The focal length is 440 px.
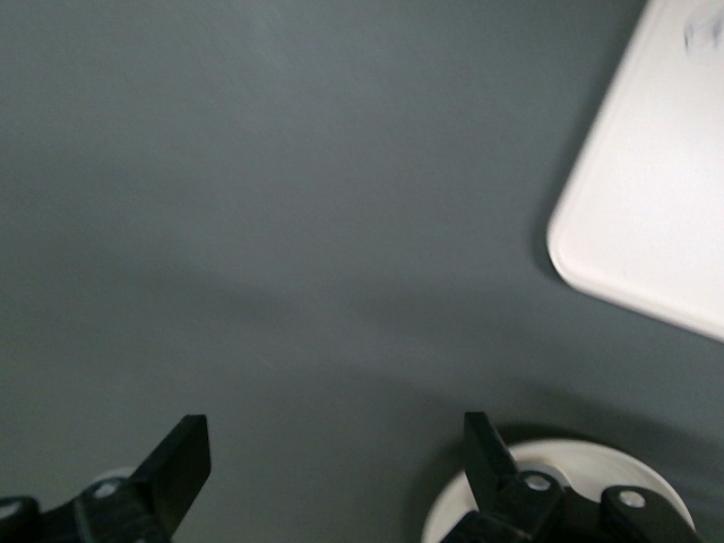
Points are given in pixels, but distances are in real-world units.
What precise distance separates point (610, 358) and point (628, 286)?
5.5cm

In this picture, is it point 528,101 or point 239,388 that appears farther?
point 239,388

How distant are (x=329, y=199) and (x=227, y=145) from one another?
80 mm

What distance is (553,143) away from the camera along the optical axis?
0.937 ft

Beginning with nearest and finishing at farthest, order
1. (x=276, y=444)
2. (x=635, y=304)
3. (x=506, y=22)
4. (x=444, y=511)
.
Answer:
(x=506, y=22) → (x=635, y=304) → (x=444, y=511) → (x=276, y=444)

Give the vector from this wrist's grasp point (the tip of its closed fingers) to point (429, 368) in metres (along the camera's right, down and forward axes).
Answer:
(0.058, 0.007, 0.166)

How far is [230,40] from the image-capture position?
289mm

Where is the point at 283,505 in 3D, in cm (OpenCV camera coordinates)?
(-7.0, 19.5, 37.1)

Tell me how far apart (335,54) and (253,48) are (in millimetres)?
55

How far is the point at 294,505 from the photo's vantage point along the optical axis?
1.216 feet

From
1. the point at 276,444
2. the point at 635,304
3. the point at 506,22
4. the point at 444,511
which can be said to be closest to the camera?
the point at 506,22

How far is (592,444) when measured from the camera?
1.039 ft

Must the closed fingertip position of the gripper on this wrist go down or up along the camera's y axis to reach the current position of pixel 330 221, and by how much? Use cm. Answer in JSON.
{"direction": "up", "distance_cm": 10.1}

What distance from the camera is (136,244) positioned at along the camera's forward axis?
32.8 cm

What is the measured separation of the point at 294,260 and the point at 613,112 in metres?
0.232

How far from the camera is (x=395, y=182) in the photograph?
0.301m

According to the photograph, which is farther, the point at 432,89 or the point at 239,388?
the point at 239,388

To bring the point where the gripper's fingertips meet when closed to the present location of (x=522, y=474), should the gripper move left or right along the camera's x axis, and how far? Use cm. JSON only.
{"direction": "right", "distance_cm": 5.0}

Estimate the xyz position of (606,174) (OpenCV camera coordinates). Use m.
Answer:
(0.157, -0.066, 0.283)

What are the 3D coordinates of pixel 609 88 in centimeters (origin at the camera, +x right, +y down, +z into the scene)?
(15.4, -11.9, 27.5)

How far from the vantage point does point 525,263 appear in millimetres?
305

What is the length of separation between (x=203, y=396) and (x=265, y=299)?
0.101 meters

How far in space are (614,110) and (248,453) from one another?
0.369 metres

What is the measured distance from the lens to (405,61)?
0.282m

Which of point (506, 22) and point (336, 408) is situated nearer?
point (506, 22)

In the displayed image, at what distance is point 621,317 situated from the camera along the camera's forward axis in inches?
12.12

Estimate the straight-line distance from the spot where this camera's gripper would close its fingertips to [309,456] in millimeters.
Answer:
214
